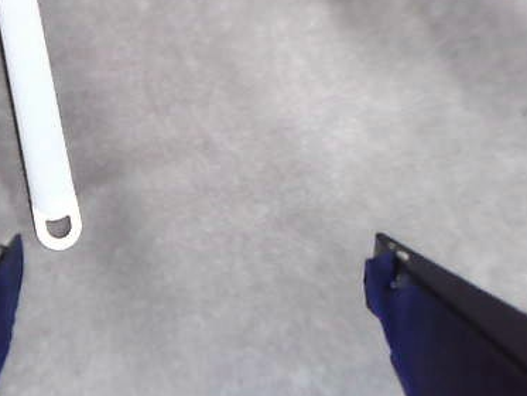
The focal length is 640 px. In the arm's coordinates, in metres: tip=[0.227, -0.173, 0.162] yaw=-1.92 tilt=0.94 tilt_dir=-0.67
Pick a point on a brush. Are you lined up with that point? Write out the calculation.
Brush: at (24, 71)
Spot straight below the gripper: (44, 370)
Error right in the picture: about -0.027 m
Error up in the picture: about 0.122 m
Picture right, in the arm's axes = (cos(yaw), sin(yaw)) = (cos(-1.92), sin(-1.92)) = (-0.342, -0.940)
Picture up, in the arm's axes = (-sin(yaw), cos(yaw)) = (0.940, -0.342)
Move = error right * picture right + error up * picture up = -0.027 * (-0.342, -0.940) + 0.122 * (0.940, -0.342) = (0.124, -0.016) m
Goal = tip + move = (0.227, -0.173) + (0.124, -0.016) = (0.351, -0.189) m
Distance to move = sqrt(0.124^2 + (-0.016)^2) = 0.125 m
Lined up (within 0.02 m)? 0.125 >= 0.02, so no
